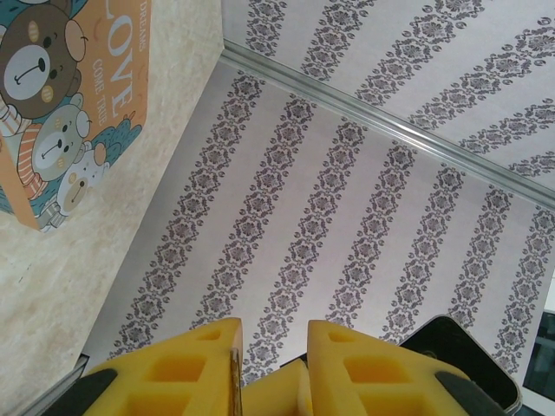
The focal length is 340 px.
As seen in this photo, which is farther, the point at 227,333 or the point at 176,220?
the point at 176,220

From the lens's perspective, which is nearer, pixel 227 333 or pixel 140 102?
pixel 227 333

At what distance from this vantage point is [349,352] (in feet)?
0.233

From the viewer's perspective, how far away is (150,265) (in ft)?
2.399

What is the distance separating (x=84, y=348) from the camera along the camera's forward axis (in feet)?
2.290

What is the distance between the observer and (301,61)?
29.11 inches

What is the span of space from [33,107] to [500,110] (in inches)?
29.27

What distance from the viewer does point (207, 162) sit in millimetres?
768

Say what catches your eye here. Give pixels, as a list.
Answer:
- thin metal strip (232,381)

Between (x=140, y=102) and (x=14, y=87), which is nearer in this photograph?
(x=14, y=87)

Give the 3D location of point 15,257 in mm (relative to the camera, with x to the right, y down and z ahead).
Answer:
(-239, 44, 314)

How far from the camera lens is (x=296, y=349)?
755 mm

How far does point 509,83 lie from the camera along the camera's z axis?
1.871ft

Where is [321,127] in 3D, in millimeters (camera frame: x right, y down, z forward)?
(117, -196, 806)

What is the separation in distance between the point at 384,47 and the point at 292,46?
0.192 m

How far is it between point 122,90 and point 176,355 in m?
0.208

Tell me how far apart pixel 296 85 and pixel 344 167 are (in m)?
0.222

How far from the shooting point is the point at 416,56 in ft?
1.951
